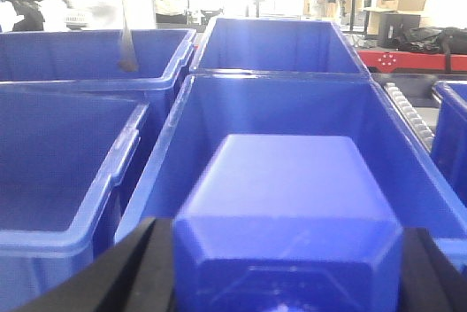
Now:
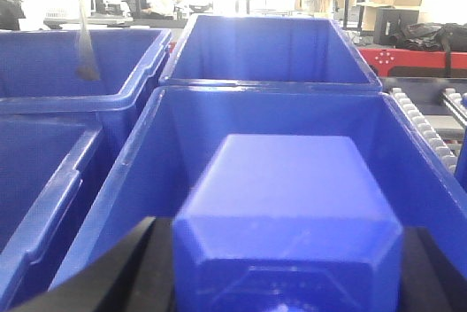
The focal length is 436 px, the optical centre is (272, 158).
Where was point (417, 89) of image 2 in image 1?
[409, 84]
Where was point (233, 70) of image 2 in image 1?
[248, 62]
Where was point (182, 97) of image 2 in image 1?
[208, 84]
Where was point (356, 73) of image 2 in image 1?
[351, 65]
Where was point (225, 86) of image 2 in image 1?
[242, 74]
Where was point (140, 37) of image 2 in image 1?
[170, 36]
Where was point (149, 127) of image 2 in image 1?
[185, 103]
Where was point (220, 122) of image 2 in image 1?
[238, 105]
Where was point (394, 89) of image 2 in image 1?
[388, 84]
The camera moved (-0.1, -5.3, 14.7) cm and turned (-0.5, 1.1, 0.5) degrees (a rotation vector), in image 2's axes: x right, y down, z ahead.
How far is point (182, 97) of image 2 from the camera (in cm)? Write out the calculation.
Match in image 1: (208, 84)
Lens distortion: small
Without the rotation = (208, 84) rotated by (0.5, -1.1, -0.5) degrees = (199, 80)
Disparity in x = 199 - 182 = 17 px
Pixels from centre = 199 - 272 = -73 px
Depth = (focal length * move right - pixels from centre * move ahead) / disparity = (436 * (-0.1) - (-73) * 14.7) / 17 = (-43.6 - (-1073.1)) / 17 = 1029.5 / 17 = 60.6 cm
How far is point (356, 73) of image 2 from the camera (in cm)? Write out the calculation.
Match in image 1: (351, 65)
Lens distortion: small
Without the rotation = (351, 65) rotated by (0.5, -1.1, -0.5) degrees = (342, 61)
Disparity in x = 342 - 356 = -14 px
Pixels from centre = 342 - 272 = 70 px
Depth = (focal length * move right - pixels from centre * move ahead) / disparity = (436 * (-0.1) - 70 * 14.7) / (-14) = (-43.6 - 1029) / (-14) = -1072.6 / (-14) = 76.6 cm
